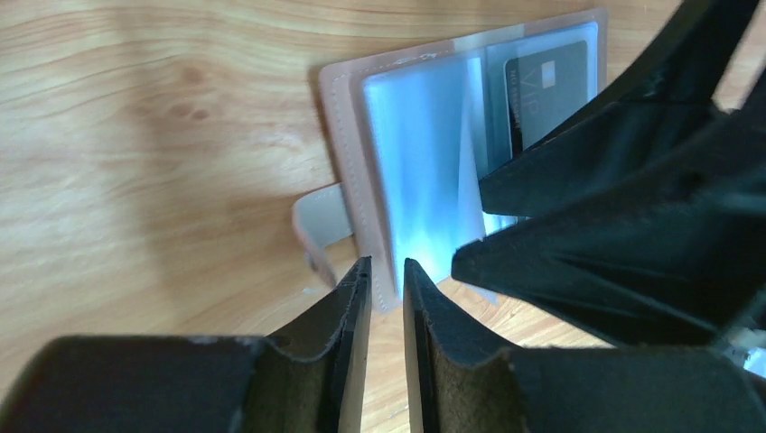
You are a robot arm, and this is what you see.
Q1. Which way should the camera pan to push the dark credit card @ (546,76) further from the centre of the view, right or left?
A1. Left.

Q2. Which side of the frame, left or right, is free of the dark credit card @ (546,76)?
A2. Left.

